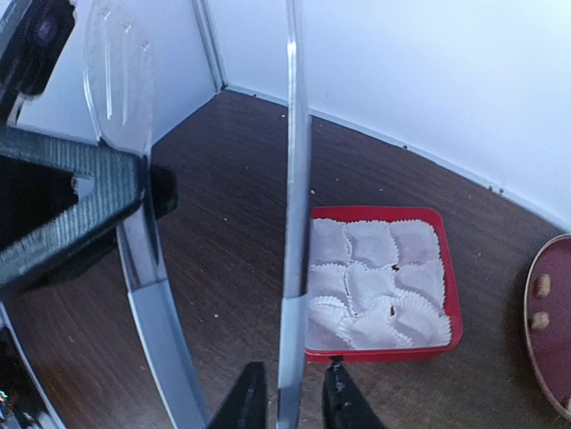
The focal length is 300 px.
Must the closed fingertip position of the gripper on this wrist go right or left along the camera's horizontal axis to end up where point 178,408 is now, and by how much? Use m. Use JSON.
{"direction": "left", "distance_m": 0.044}

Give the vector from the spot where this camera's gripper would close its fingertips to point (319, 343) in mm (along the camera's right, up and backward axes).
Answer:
(32, -91, -223)

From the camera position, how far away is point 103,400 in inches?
11.72

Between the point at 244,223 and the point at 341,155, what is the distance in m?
0.207

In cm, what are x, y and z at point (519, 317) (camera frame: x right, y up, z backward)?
(31.9, -14.5, -31.8)

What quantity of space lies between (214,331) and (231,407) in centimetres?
31.2

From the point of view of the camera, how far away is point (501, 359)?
291 millimetres

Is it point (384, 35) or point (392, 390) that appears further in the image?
point (384, 35)

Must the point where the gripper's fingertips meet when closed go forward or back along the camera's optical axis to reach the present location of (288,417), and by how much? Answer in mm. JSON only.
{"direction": "back", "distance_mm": 21}

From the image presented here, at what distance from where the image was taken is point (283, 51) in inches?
22.21

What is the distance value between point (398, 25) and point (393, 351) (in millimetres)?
455

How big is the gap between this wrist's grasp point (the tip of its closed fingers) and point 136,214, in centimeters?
7.4

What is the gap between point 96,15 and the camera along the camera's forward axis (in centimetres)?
7.1

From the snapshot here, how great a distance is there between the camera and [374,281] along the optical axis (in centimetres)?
35.8

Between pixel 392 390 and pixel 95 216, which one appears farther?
pixel 392 390

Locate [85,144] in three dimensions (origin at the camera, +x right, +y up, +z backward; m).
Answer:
(-0.062, 0.021, -0.075)

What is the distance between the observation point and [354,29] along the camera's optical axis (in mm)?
442

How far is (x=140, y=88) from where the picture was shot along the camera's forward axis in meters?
0.093

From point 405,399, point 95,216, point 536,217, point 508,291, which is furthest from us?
point 536,217

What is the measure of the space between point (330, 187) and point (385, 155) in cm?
12.5

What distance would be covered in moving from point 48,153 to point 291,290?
0.272 feet

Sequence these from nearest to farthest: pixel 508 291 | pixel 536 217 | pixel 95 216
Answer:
1. pixel 95 216
2. pixel 508 291
3. pixel 536 217

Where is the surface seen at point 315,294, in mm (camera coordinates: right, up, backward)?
(30, -97, -350)

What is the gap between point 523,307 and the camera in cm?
30.1

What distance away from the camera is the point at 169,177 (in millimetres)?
103

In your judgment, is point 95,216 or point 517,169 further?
point 517,169

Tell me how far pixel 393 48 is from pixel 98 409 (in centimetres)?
69.6
